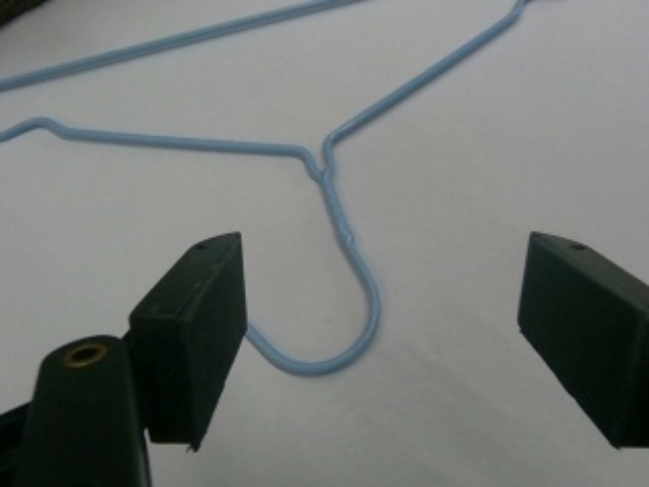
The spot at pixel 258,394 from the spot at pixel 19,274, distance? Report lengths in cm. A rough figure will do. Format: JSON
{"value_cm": 12}
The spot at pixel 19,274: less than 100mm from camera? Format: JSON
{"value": false}
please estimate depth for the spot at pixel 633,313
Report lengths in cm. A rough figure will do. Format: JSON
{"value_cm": 7}
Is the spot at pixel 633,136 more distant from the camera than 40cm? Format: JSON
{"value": false}
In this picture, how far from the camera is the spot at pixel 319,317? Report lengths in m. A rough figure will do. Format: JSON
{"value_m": 0.17}
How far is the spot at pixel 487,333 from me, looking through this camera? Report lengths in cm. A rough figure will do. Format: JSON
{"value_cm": 16}
